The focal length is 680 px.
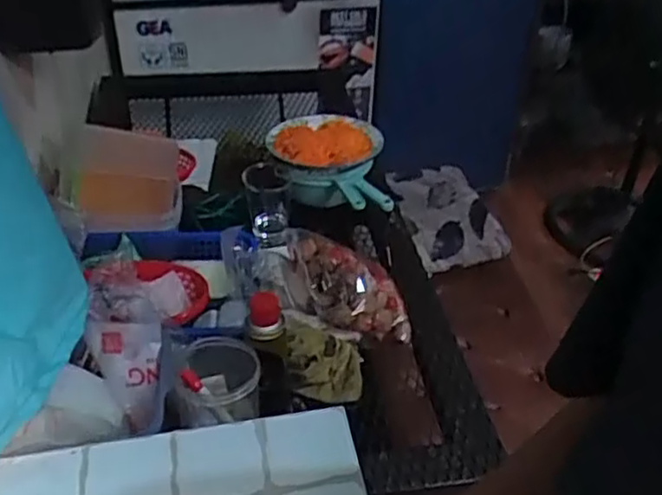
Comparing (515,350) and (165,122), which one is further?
(165,122)

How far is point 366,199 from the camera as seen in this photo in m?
1.196

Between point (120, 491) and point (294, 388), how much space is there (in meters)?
0.332

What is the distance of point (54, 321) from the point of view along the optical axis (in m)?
0.673

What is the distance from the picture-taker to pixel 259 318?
83.0 centimetres

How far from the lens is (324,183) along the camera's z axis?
1.258 meters

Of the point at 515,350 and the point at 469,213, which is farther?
the point at 469,213

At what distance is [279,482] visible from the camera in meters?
0.618

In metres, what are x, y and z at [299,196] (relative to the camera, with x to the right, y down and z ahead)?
(-0.058, -0.092, 1.247)

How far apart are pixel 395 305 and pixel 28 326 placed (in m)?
0.535

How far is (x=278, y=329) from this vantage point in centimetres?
83.0

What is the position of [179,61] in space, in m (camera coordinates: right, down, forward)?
(-0.484, -0.598, 2.191)

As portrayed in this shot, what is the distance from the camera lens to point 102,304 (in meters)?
0.881

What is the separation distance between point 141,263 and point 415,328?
41.7 cm

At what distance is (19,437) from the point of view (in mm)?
628

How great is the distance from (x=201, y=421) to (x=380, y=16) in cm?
192.1

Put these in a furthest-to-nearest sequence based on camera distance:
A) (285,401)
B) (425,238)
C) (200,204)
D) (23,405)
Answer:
(425,238) > (200,204) > (285,401) > (23,405)

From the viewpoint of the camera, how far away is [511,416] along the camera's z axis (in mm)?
1400

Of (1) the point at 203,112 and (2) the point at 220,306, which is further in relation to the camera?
(1) the point at 203,112

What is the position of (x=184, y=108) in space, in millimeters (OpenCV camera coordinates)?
(-360, -343, 1685)

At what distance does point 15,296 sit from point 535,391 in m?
1.101

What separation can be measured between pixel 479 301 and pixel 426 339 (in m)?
0.741

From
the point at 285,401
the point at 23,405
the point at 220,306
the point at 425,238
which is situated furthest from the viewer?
the point at 425,238
